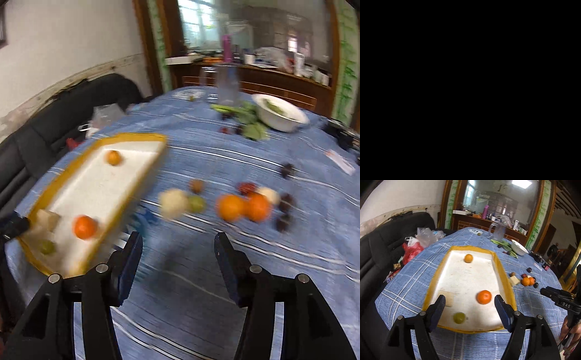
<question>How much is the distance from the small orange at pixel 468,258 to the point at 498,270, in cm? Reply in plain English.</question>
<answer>~11.5cm</answer>
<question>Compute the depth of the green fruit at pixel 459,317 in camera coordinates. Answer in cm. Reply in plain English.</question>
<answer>That's 15.1cm.</answer>
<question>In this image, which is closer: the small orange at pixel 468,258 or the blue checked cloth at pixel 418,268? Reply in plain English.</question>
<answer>The blue checked cloth, I think.</answer>
